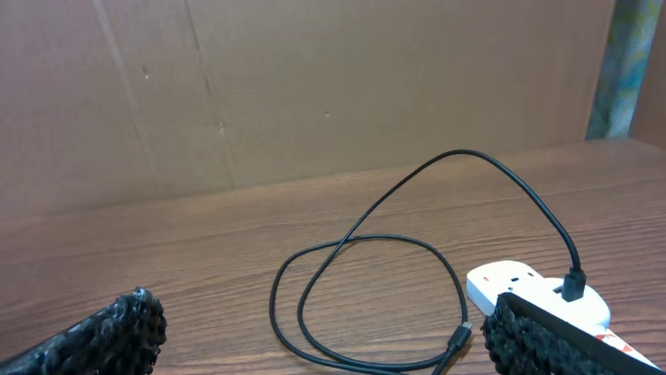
What's the distance to the blue-green strip at <628, 63> from the camera position?
Answer:
approximately 59.3 cm
Which of these is closer to the viewer: the charger at <574, 284> or the plain brown creased board at <311, 94>?
Answer:
the charger
Determine whether the point at <502, 265> or the point at <314, 206> is closer to the camera.
Answer:
the point at <502, 265>
Please tell me the depth of the point at <541, 155> as seen from the camera.
Answer:
approximately 59.4 cm
The point at <570, 164> nearer to the lens than the point at <301, 328>? Return a boolean.
Answer:
false
Does the point at <204, 33> appear deeper in the image than the point at <408, 302>? Return a boolean.
Answer:
true
